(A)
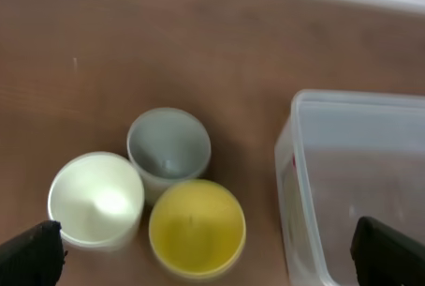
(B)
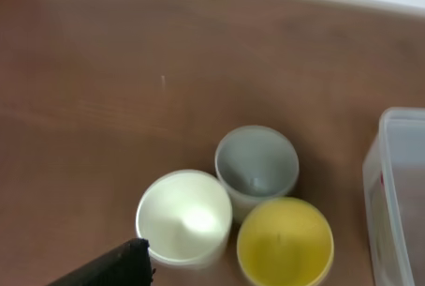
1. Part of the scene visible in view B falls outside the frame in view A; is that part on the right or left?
Left
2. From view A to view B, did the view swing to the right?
No
